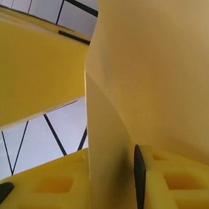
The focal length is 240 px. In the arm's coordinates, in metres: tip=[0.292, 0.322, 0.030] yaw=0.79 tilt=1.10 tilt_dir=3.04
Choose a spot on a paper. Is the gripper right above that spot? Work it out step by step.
Paper: pixel (180, 45)
Spot straight below the gripper: (124, 158)
Error right in the picture ≈ 0.024 m
Error up in the picture ≈ 0.044 m
Picture right, in the arm's axes = (cos(yaw), sin(yaw)) = (cos(0.79), sin(0.79)) = (0.704, 0.710)
Picture up, in the arm's axes = (-sin(yaw), cos(yaw)) = (-0.710, 0.704)
Move = error right * picture right + error up * picture up = 0.024 * (0.704, 0.710) + 0.044 * (-0.710, 0.704) = (-0.014, 0.048) m
Goal = tip + move = (0.292, 0.322) + (-0.014, 0.048) = (0.278, 0.370) m
Distance to move = sqrt((-0.014)^2 + 0.048^2) = 0.050 m
Lined up (within 0.02 m)? 0.050 >= 0.02, so no
